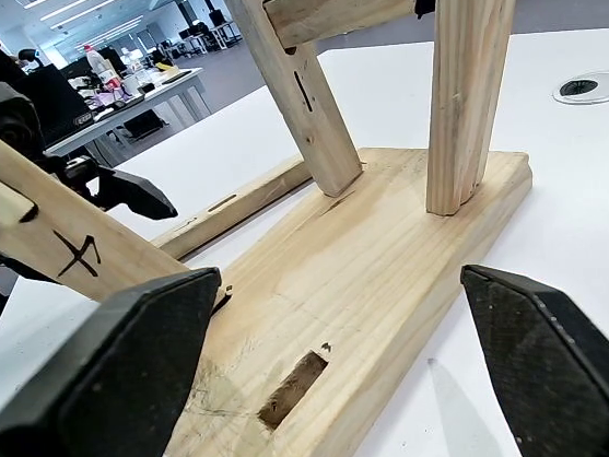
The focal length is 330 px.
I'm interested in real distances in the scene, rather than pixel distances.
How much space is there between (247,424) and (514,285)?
118 millimetres

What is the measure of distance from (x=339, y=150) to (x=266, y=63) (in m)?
0.07

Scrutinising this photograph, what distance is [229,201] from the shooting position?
332 mm

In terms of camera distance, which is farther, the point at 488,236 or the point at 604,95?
the point at 604,95

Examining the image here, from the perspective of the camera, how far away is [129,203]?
10.18 inches

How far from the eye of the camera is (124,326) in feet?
0.21

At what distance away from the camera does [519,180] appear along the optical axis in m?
0.19

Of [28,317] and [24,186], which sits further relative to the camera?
[28,317]

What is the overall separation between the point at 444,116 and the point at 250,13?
0.402 feet

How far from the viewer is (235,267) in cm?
23.4

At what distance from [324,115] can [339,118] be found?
13mm

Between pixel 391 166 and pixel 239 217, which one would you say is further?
pixel 239 217

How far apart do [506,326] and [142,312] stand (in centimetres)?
7.9

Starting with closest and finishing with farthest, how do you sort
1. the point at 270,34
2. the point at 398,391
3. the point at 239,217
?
the point at 398,391 < the point at 270,34 < the point at 239,217

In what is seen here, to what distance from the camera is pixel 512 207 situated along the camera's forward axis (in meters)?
0.19

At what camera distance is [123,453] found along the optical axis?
60 mm

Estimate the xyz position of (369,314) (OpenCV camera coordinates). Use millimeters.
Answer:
(31, 41, 152)

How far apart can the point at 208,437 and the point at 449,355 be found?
0.11 metres

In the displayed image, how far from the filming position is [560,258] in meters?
0.16

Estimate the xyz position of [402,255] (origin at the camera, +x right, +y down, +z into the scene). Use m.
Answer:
(0.053, 0.014, 0.172)

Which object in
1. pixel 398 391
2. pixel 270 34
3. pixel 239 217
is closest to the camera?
pixel 398 391

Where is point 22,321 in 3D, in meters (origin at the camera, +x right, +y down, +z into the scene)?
(-0.291, 0.098, 0.364)

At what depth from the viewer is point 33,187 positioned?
15.4 centimetres
